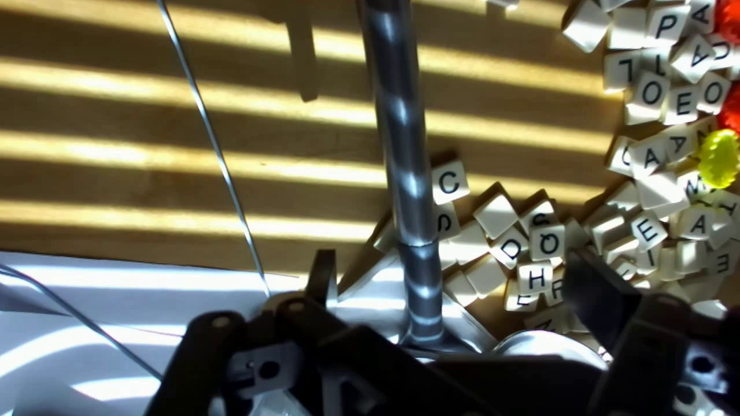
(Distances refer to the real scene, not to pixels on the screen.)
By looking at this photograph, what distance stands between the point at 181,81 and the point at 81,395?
0.513 ft

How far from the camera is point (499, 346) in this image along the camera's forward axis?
0.23 meters

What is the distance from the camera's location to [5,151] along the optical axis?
173 mm

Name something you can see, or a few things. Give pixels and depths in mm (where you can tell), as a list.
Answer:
- long-handled metal spoon (408, 156): 168 mm
- thin wire (219, 156)

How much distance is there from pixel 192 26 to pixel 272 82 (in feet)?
0.12

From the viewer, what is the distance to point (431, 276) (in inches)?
7.30

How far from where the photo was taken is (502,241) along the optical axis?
0.728 feet

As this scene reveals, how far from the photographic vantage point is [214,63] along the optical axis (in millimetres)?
180

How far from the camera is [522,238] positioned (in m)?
0.22

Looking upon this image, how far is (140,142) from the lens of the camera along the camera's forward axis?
18.2cm

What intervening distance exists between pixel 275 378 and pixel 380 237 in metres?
0.10

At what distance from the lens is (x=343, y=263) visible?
214 millimetres

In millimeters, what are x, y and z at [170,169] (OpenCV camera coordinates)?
(-89, -18, 187)

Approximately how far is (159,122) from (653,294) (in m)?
0.19

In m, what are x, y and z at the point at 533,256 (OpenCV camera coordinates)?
(0.084, 0.024, 0.222)

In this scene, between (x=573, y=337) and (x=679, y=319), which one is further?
(x=573, y=337)

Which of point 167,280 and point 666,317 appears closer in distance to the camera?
point 666,317

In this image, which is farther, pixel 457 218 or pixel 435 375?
pixel 457 218
